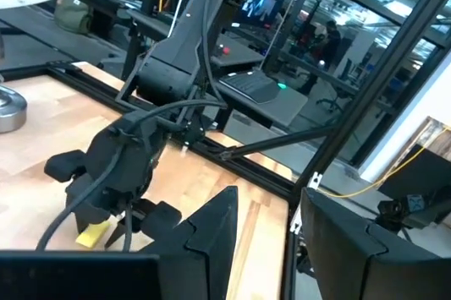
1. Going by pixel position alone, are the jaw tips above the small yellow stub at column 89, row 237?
Yes.
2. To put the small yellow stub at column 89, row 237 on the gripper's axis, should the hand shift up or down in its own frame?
The gripper should go down.
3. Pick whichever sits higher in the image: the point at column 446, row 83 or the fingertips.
The point at column 446, row 83 is higher in the image.
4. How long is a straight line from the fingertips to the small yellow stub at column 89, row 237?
I estimate 37.3 cm.
